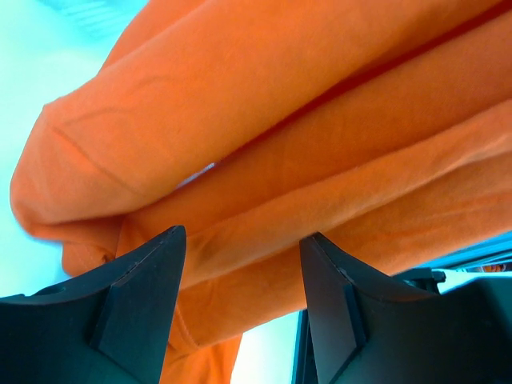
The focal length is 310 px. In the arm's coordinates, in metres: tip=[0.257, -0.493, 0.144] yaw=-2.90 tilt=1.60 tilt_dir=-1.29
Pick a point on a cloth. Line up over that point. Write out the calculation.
Cloth: at (350, 120)
Going straight down, the gripper lands at: (241, 232)
Offset right in the picture ≈ -0.012 m (measured parallel to the ground, though from here the point appears right of the landing spot)
Offset up in the picture ≈ 0.016 m
Picture right, in the arm's axes = (cos(yaw), sin(yaw)) = (cos(-2.90), sin(-2.90)) = (-0.971, -0.239)
Picture up, in the arm's axes = (-sin(yaw), cos(yaw)) = (0.239, -0.971)
Move = offset right × picture right + offset up × picture up = -0.012 × (-0.971, -0.239) + 0.016 × (0.239, -0.971) = (0.015, -0.013) m
Target = tip + move = (0.257, -0.493) + (0.015, -0.013) = (0.272, -0.506) m
Distance to move = √(0.015² + (-0.013)²) = 0.01985 m
Lined up to begin with (within 0.02 m)? 0.01985 < 0.02, so yes
